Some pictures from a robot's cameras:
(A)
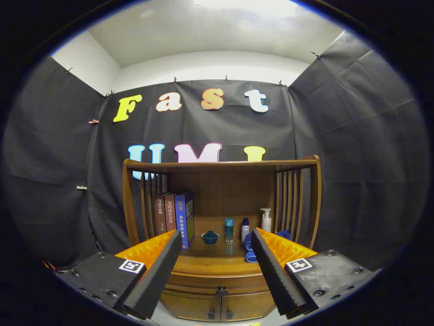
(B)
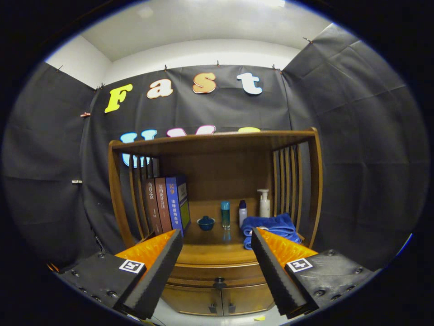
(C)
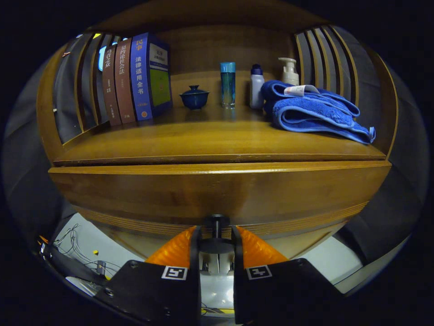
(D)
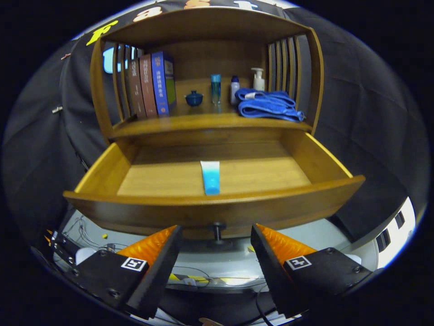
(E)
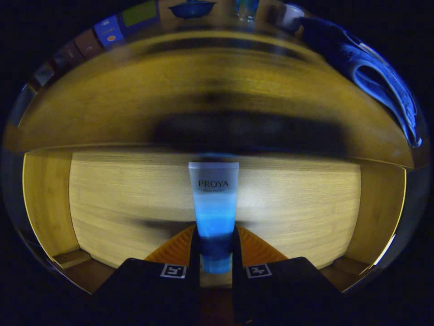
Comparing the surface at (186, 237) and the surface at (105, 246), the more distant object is the surface at (105, 246).
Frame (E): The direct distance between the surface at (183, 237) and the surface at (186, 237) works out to 0.1 in.
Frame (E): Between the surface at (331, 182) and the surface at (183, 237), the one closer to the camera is the surface at (183, 237).
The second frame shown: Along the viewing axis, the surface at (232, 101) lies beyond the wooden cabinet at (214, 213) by 17.6 in.
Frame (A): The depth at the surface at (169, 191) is 28.3 in.
